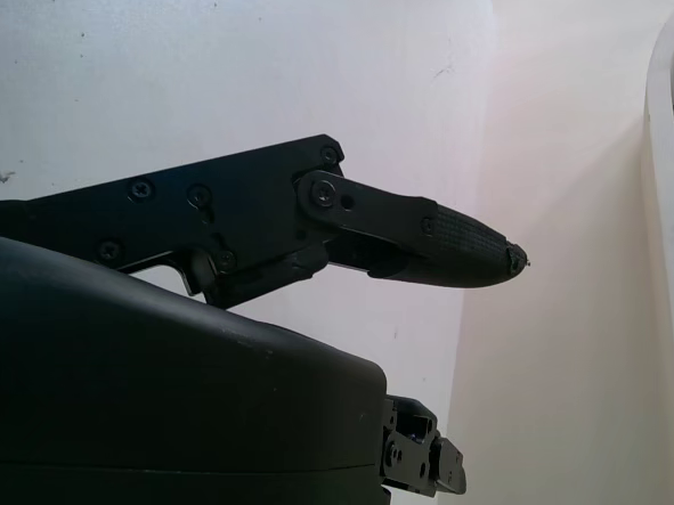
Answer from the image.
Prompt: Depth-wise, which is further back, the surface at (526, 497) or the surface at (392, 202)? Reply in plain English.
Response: The surface at (526, 497) is further.

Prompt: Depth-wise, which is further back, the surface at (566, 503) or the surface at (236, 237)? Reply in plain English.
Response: The surface at (566, 503) is further.

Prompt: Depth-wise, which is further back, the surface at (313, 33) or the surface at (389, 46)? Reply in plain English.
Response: The surface at (389, 46) is further.

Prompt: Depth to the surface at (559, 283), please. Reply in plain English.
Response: It's roughly 19.4 inches from the lens.

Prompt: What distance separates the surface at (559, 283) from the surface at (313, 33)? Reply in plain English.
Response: Close to 14.8 inches.

